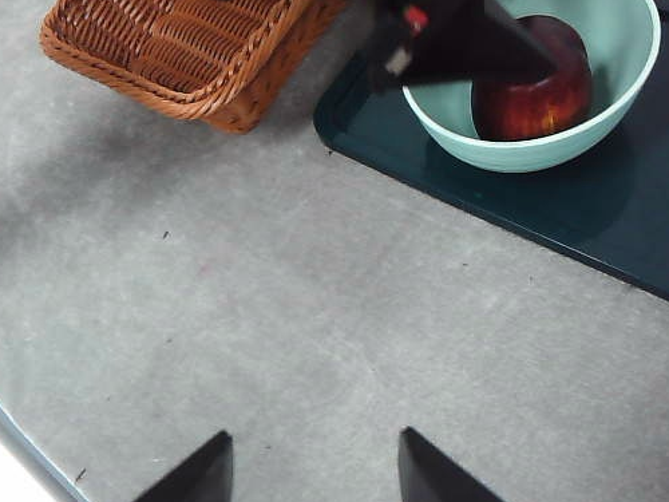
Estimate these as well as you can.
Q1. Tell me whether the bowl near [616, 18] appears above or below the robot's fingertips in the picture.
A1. Above.

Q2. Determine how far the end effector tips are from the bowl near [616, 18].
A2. About 11.5 inches.

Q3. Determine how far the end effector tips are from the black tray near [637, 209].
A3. About 10.0 inches.

